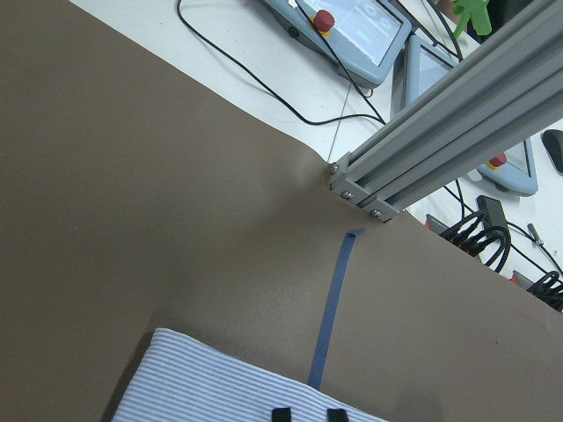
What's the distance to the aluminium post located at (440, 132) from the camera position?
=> 28.2 centimeters.
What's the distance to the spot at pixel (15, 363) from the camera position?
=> 20.5 centimeters.
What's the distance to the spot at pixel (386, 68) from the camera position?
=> 64.3 centimeters.
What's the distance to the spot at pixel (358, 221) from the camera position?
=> 36.4 centimeters.
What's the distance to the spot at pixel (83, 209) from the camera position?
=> 25.3 centimeters.
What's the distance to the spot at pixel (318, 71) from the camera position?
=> 60.6 centimeters.
